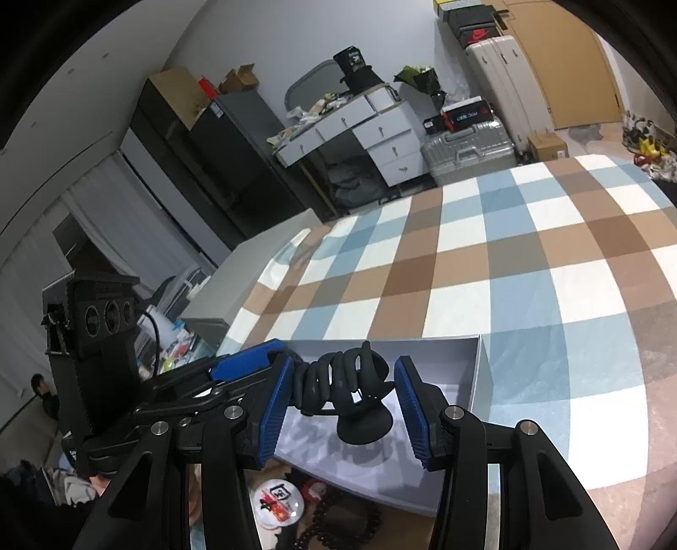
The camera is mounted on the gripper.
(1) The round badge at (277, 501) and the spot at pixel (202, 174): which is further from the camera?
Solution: The spot at pixel (202, 174)
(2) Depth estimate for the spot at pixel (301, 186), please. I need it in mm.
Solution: About 1931 mm
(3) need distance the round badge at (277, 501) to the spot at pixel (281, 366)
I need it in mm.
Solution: About 143 mm
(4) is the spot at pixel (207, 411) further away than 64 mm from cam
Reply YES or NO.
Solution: YES
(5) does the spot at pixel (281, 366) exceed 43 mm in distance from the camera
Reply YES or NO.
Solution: YES
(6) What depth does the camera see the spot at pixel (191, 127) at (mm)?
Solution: About 1663 mm
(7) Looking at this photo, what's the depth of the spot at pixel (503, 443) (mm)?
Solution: About 62 mm
